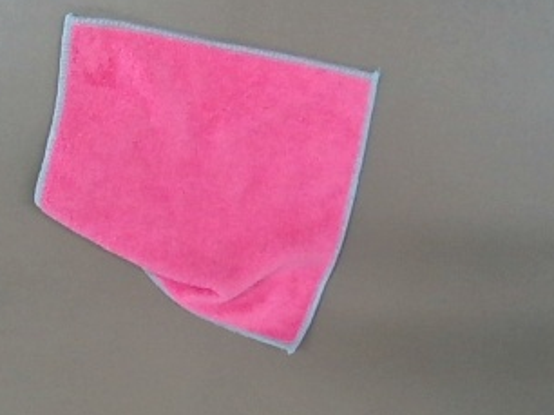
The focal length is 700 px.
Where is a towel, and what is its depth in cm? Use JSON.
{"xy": [205, 158], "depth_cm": 54.6}
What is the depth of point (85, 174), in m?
0.552
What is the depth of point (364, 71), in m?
0.532
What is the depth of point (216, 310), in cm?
56.9
